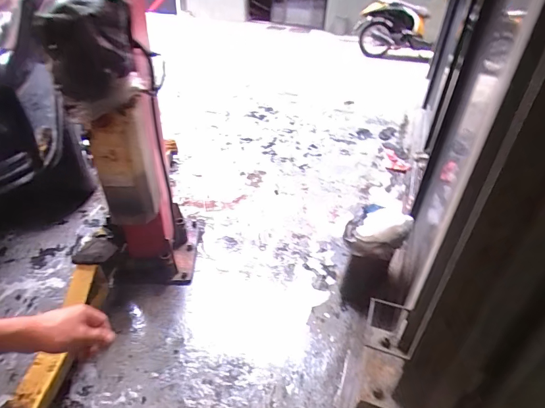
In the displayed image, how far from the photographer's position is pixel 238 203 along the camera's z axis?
220.1 cm

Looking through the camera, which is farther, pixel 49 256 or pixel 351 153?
pixel 351 153

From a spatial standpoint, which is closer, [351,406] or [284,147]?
[351,406]

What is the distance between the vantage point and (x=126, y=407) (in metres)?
1.278

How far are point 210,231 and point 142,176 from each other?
0.738 m

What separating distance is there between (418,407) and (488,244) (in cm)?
61.2

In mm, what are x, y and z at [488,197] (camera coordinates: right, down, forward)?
(443, -13, 751)

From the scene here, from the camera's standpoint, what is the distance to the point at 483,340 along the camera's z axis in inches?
36.54

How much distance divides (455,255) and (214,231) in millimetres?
1371

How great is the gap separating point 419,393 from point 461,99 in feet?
4.245

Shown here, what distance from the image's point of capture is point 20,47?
1.718 meters

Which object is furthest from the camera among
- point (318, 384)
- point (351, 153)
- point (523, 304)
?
point (351, 153)

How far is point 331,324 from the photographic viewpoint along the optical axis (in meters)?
1.571

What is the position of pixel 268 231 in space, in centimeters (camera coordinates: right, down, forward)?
(-2.4, 15.4, 201.5)

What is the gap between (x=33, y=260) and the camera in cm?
176.5

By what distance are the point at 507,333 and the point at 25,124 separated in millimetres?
2009

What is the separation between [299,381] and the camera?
137.8 cm

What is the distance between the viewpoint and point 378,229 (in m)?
1.580

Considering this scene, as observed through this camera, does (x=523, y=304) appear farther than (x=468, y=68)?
No

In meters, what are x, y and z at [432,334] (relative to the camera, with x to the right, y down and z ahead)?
(0.424, 0.347, 0.974)

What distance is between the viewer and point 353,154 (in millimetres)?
2733

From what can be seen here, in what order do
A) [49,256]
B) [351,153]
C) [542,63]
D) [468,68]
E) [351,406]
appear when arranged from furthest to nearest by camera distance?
[351,153] → [49,256] → [468,68] → [351,406] → [542,63]

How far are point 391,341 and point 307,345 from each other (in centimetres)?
34.8
